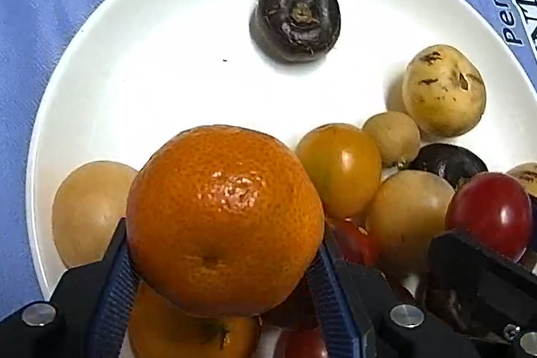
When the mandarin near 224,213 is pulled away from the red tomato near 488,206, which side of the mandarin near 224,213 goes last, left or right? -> Right
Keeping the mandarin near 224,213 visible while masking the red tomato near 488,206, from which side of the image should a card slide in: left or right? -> Right
